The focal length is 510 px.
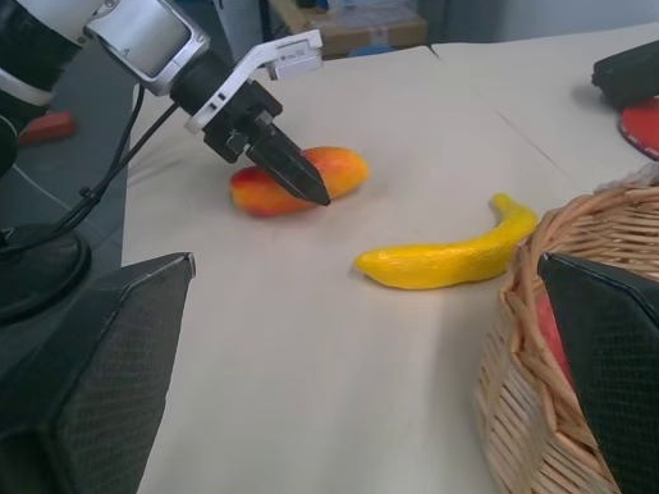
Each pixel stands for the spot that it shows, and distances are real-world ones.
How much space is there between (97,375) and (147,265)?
1.13 inches

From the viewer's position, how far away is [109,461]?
0.066m

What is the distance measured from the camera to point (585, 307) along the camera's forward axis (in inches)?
3.40

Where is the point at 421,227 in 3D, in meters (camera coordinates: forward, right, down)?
(0.404, 0.073, -0.016)

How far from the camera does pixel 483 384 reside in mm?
256

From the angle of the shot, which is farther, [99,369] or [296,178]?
[296,178]

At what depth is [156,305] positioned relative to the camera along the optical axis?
0.084m

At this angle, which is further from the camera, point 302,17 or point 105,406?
point 302,17

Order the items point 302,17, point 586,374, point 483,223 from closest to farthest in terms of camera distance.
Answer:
point 586,374, point 483,223, point 302,17

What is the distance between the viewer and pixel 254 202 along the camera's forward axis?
393 mm

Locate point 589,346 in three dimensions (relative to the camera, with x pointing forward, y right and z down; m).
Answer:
(0.084, 0.043, 0.016)

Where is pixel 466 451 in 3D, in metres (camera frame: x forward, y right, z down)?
(0.267, 0.071, 0.106)

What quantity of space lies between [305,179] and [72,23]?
182mm

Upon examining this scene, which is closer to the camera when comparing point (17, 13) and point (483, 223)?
point (17, 13)

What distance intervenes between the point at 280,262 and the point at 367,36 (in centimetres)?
89.4

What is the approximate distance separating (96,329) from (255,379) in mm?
249

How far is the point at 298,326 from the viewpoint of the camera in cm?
33.4

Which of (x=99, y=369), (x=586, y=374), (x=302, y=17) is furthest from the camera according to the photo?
(x=302, y=17)

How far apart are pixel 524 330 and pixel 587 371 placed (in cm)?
12.9

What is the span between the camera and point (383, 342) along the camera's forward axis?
0.323 meters

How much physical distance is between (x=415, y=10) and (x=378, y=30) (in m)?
0.132

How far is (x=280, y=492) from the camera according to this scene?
0.257m

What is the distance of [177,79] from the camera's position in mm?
354
